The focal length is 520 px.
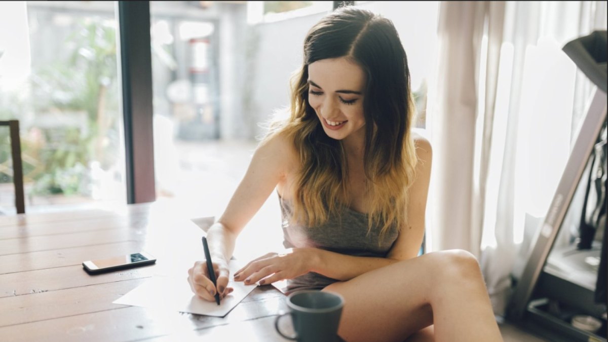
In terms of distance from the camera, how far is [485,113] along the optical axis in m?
2.50

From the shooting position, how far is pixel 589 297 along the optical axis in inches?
91.4

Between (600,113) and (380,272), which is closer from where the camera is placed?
(380,272)

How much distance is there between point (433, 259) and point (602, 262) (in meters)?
1.35

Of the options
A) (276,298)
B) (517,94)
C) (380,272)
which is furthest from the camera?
(517,94)

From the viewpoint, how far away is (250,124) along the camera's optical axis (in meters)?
2.59

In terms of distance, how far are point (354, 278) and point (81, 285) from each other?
1.96ft

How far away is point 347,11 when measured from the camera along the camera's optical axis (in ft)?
4.22

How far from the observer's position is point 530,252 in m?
2.45

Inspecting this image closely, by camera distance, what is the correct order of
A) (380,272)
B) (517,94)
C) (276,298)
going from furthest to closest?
1. (517,94)
2. (380,272)
3. (276,298)

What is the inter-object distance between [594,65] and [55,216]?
158 cm

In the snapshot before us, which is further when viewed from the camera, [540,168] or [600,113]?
[540,168]

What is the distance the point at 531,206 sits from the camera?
8.82 feet

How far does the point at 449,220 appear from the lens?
2531mm

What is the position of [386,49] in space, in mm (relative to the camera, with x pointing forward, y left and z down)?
(1263, -201, -294)

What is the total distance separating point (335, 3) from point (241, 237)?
126cm

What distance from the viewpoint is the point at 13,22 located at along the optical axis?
2068mm

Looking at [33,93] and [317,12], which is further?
[317,12]

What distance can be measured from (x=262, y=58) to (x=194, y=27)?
0.35 m

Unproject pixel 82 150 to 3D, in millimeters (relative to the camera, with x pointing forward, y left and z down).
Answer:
(2250, 956, -90)

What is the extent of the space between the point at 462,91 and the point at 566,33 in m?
0.67

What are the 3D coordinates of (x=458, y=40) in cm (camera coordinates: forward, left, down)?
(241, -72, -60)

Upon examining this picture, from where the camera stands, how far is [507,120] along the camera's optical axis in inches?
101
